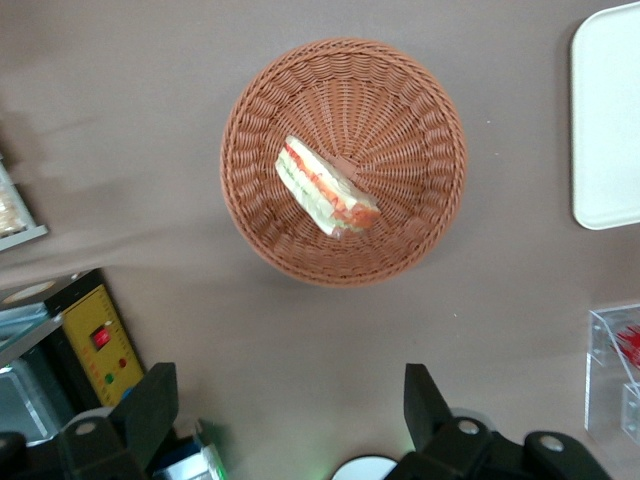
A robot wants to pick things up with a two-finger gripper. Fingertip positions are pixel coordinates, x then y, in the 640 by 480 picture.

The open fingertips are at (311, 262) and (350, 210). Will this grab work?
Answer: No

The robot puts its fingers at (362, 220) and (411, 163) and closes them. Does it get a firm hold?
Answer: No

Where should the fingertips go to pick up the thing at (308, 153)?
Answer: [[306, 227], [347, 169]]

